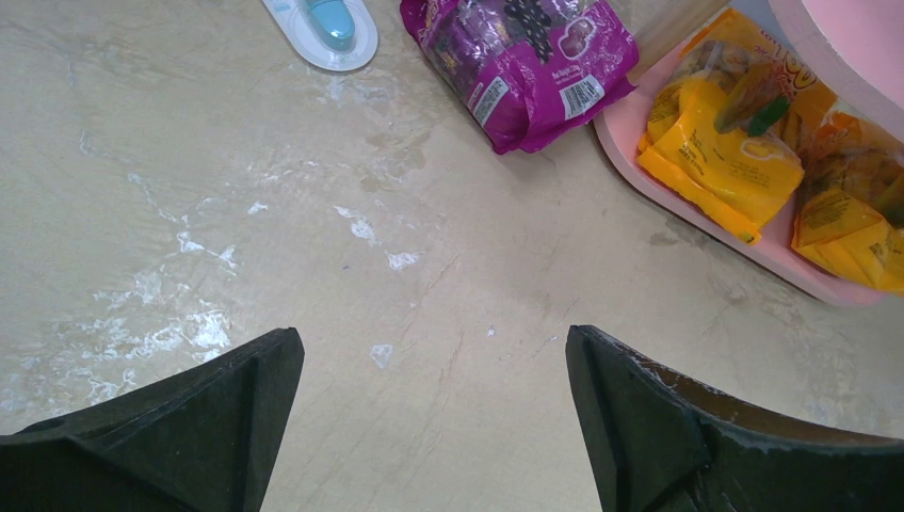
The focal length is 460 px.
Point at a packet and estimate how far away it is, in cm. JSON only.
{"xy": [732, 171], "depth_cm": 37.6}
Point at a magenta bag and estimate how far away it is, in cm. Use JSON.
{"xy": [535, 58], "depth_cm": 33.3}
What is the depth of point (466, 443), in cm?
32.8
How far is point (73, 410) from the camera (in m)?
0.260
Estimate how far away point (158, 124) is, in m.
0.308
